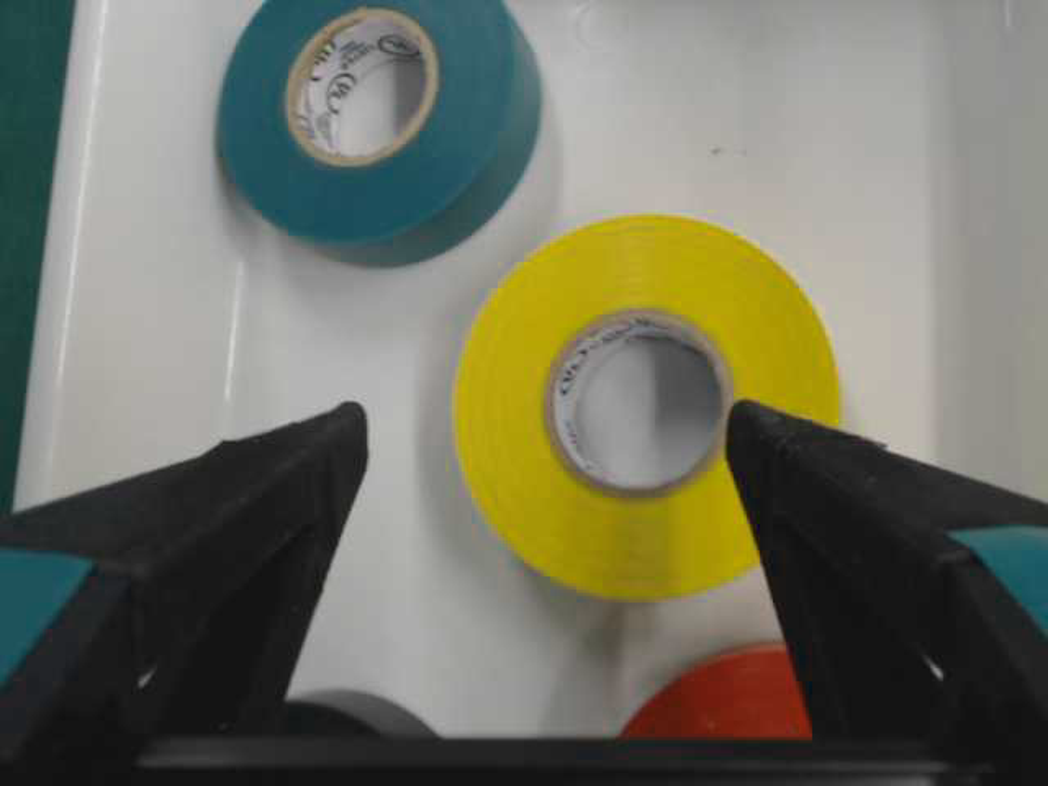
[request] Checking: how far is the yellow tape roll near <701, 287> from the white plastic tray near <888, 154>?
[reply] 2.0in
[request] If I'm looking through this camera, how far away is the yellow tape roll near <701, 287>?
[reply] 7.7in
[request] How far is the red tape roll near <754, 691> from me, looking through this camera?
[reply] 7.2in
